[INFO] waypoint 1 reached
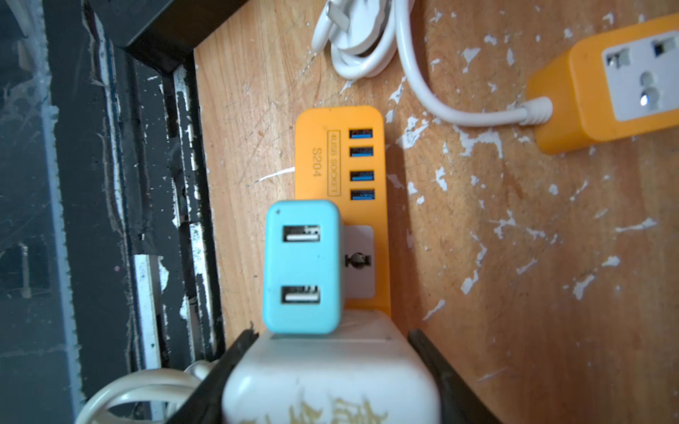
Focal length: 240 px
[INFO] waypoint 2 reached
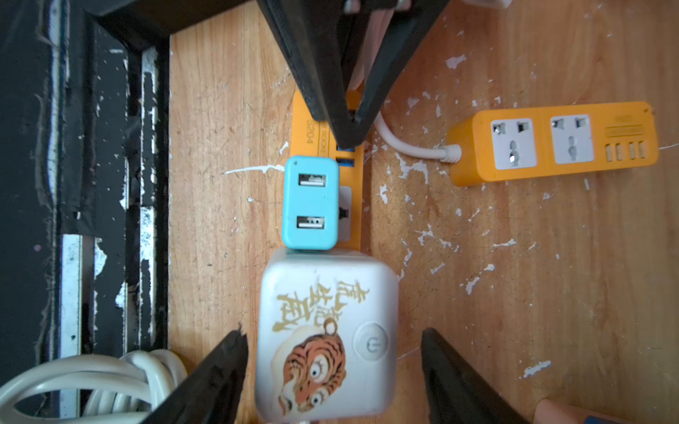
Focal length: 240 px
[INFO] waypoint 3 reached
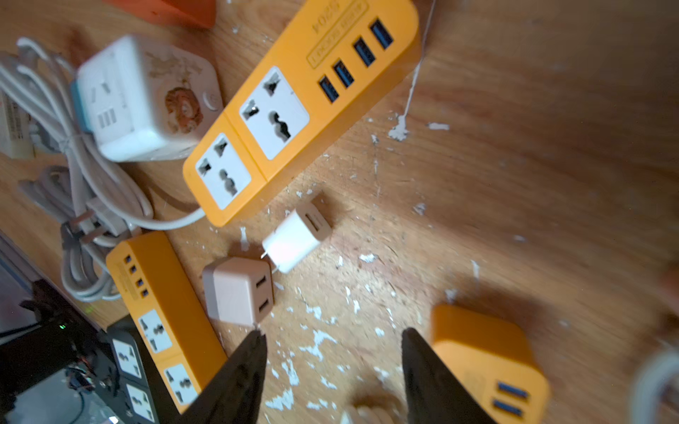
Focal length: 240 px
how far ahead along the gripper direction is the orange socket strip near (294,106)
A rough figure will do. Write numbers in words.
Seven centimetres
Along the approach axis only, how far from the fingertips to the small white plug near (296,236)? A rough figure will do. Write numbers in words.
Six centimetres
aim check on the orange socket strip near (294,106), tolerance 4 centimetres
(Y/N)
N
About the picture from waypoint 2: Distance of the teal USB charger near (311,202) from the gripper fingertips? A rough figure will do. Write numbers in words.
Six centimetres
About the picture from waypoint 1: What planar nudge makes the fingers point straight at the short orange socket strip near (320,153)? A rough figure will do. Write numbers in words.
Left one centimetre, then up five centimetres
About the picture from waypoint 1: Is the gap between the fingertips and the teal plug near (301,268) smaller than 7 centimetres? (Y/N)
Y
